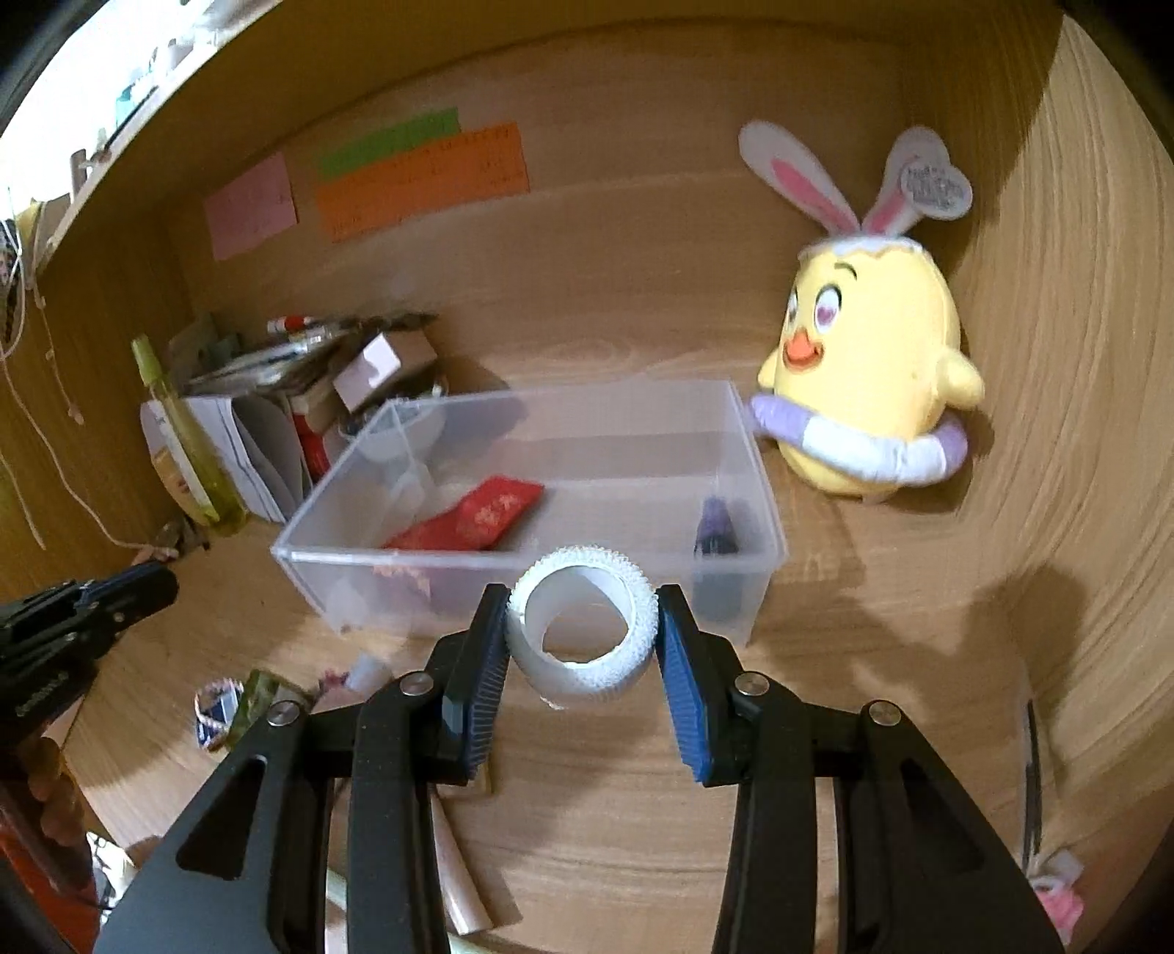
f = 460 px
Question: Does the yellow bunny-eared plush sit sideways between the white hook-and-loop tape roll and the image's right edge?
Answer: yes

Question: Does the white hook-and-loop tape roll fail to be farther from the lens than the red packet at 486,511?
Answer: yes

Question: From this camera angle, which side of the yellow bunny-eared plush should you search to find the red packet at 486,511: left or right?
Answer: left

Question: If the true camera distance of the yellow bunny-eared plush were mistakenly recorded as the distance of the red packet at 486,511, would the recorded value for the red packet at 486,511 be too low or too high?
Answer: too low

